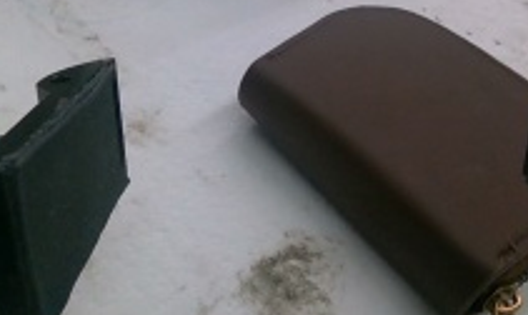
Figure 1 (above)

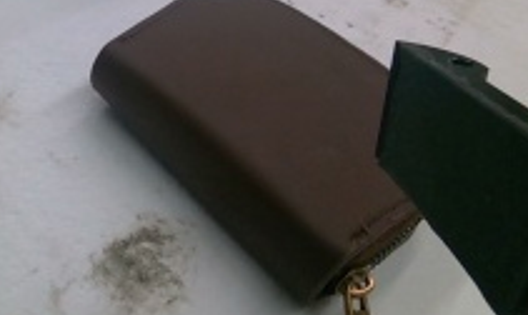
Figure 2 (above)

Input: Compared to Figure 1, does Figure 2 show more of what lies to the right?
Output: yes
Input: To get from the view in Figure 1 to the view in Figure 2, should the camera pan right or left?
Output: right
